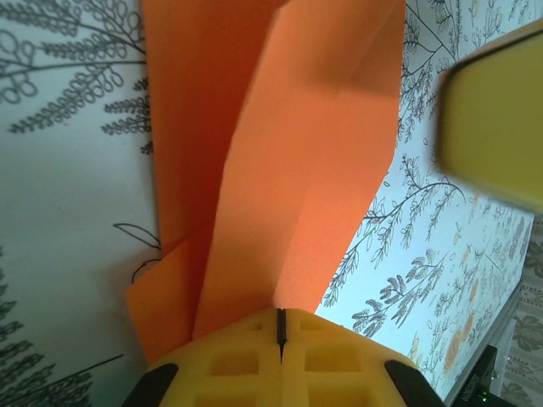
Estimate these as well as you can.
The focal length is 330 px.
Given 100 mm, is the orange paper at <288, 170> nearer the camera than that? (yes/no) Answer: yes
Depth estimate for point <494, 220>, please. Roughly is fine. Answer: Measured from the camera, point <494, 220> is 295 mm away.
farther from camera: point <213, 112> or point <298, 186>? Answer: Given point <213, 112> and point <298, 186>, the farther one from the lens is point <298, 186>.
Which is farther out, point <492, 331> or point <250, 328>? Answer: Of point <492, 331> and point <250, 328>, the more remote from the camera is point <492, 331>.
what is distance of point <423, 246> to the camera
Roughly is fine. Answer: The distance between the camera and point <423, 246> comes out to 175 mm.
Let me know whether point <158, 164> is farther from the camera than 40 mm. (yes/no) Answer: yes
